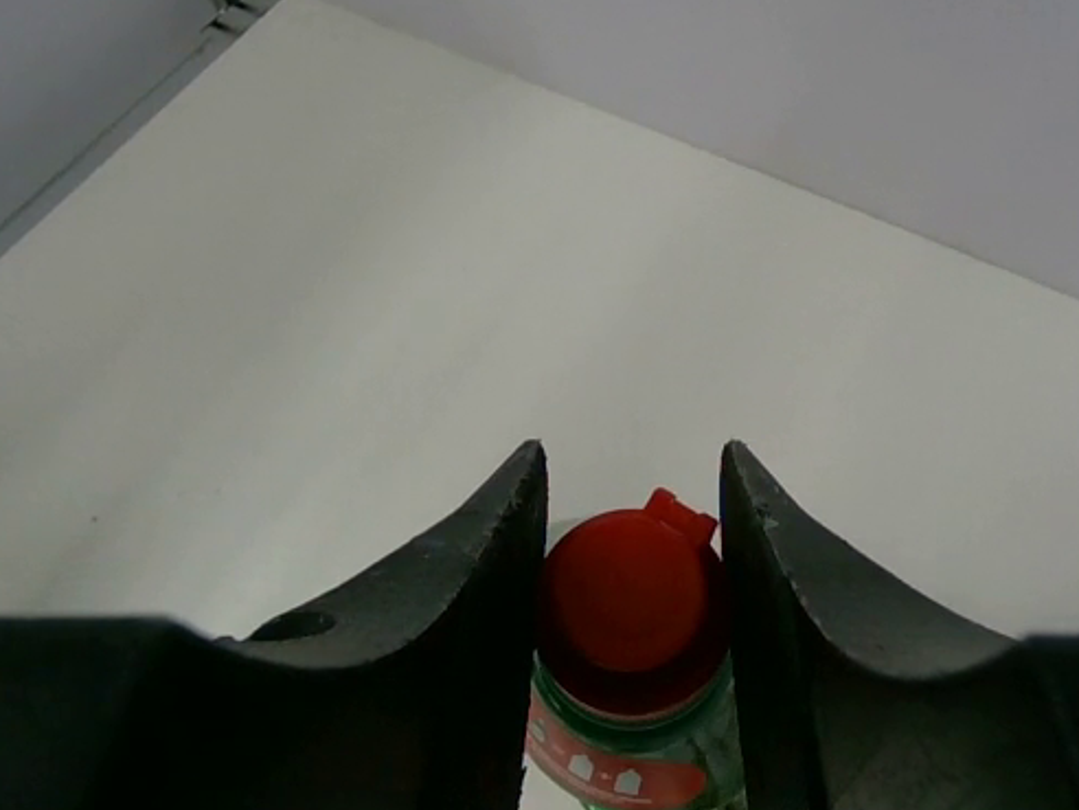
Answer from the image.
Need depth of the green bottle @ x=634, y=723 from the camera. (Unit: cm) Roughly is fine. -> 12
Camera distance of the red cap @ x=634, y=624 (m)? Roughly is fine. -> 0.11
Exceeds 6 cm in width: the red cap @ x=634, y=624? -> no
